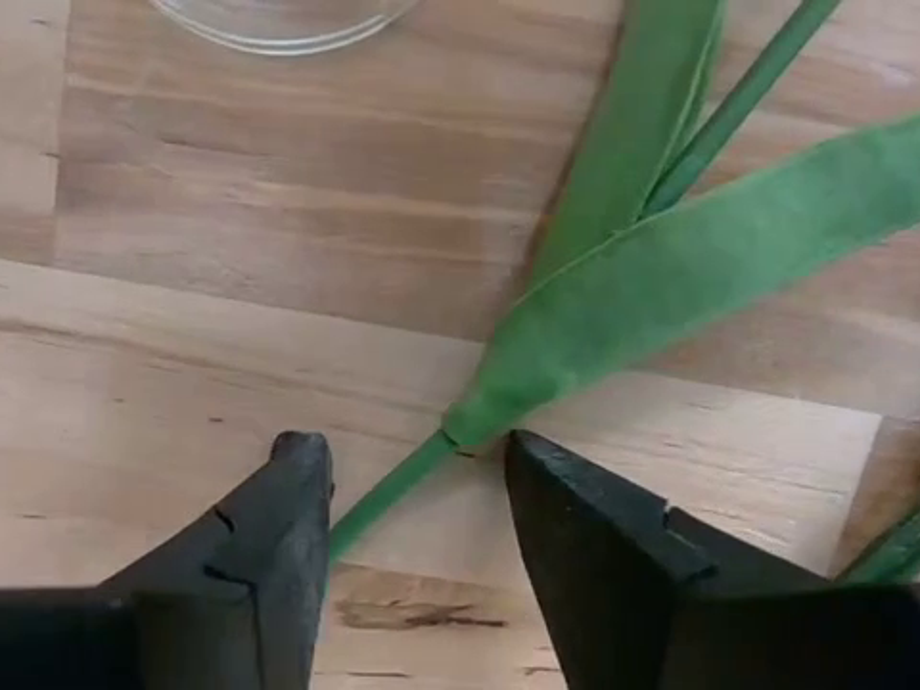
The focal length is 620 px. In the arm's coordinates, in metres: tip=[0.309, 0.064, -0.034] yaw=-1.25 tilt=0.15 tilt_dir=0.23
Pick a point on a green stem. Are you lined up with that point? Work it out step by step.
Green stem: pixel (399, 485)
Spot straight below the gripper: (432, 451)
Gap right in the image ≈ -0.008 m
Gap up in the image ≈ 0.003 m
Image right, in the arm's axes = (cos(yaw), sin(yaw)) = (cos(-1.25), sin(-1.25)) = (0.315, -0.949)
Image up, in the arm's axes = (-sin(yaw), cos(yaw)) = (0.949, 0.315)
Move = gap right · image right + gap up · image up = -0.008 · (0.315, -0.949) + 0.003 · (0.949, 0.315) = (0.000, 0.009) m
New position = tip + move = (0.309, 0.064) + (0.000, 0.009) = (0.309, 0.073) m
Length of the move = √(0.000² + 0.009²) = 0.009 m
Lined up (within 0.02 m)? 0.009 < 0.02, so yes
